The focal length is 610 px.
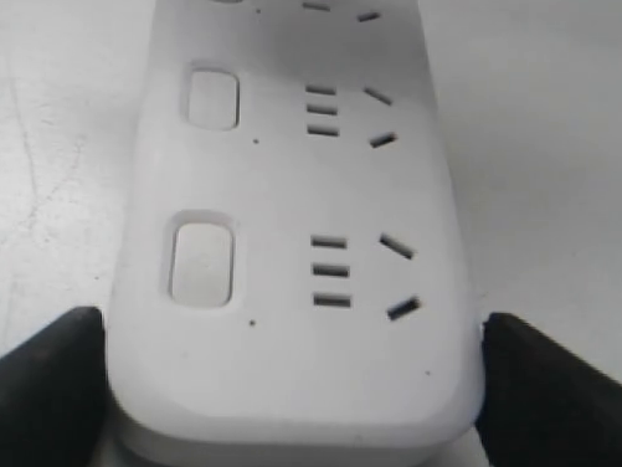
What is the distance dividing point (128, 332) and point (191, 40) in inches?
2.43

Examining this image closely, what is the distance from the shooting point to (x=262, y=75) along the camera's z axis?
121mm

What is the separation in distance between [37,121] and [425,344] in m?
0.107

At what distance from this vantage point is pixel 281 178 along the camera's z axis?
0.109 m

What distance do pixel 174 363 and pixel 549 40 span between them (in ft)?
0.590

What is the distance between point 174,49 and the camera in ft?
0.394

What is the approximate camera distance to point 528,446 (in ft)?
0.319

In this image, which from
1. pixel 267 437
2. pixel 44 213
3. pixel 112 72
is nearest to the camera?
pixel 267 437

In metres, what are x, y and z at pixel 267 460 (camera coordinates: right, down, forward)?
(-0.007, 0.034, 0.094)

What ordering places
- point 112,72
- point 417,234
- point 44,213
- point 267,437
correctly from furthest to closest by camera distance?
point 112,72 → point 44,213 → point 417,234 → point 267,437

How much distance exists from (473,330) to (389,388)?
20 mm

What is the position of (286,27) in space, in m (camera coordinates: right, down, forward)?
(-0.005, -0.043, 0.129)

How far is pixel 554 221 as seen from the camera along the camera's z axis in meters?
0.173

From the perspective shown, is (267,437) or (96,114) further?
(96,114)

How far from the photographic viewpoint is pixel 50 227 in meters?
0.134

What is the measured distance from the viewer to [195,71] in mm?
118

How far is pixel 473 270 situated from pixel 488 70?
7.4cm

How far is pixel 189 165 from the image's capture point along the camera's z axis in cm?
10.7

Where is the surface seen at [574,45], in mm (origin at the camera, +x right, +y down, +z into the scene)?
(90, -65, 214)

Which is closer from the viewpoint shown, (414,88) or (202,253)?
(202,253)

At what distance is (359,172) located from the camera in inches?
4.49
